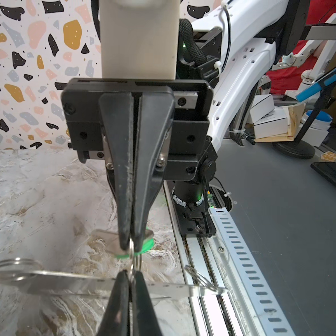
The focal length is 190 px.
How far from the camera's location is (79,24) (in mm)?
495

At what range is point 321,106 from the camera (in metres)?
0.623

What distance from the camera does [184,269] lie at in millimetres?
330

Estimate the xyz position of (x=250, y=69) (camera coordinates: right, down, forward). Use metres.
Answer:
(0.140, -0.161, 0.373)

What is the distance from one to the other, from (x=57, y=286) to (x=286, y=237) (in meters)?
0.436

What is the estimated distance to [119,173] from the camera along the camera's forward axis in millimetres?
92

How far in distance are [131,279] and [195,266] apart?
288mm

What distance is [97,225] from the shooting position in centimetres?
37.0

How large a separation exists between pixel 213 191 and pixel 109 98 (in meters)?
0.433

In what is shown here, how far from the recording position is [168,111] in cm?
11.3

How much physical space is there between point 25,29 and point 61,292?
2.030ft

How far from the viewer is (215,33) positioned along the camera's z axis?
27.2cm

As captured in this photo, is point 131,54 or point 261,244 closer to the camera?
point 131,54

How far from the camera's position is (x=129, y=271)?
0.088m

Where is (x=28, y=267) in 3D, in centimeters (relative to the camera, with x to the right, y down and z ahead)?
(-24.0, 16.1, 28.0)

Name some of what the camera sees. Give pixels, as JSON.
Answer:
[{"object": "key ring", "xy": [71, 284]}]

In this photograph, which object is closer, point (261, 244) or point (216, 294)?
point (216, 294)

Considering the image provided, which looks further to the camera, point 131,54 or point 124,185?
point 131,54
